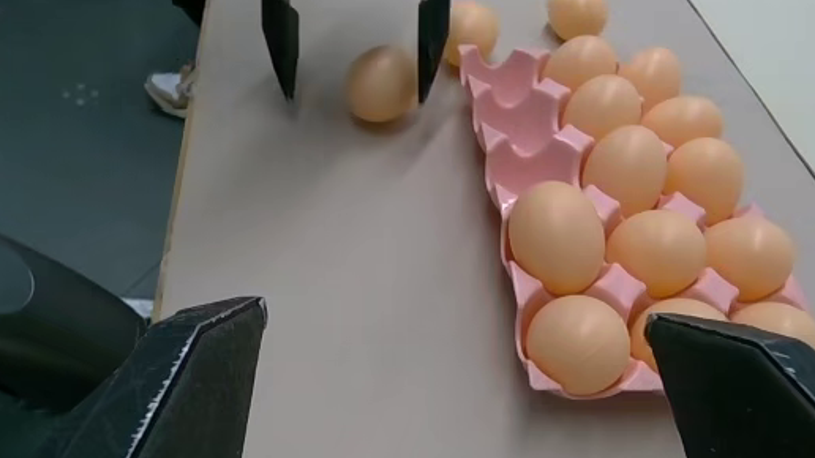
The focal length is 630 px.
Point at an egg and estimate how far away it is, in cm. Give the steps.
Pixel: (577, 337)
Edge pixels: (540, 309), (620, 375)
Size in pixels = sqrt((620 - 540)^2 + (375 - 309)^2) = 104 px
Physical size: about 3.9 cm
Depth = focal length * physical size / size in pixels = 630 * 3.9 / 104 = 23.6 cm
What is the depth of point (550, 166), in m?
0.32
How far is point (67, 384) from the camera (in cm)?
41.7
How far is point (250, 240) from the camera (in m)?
0.29
